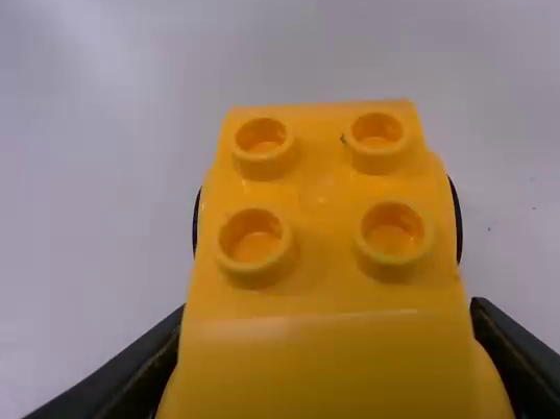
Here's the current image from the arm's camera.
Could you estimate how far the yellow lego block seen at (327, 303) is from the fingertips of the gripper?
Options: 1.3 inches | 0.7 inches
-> 1.3 inches
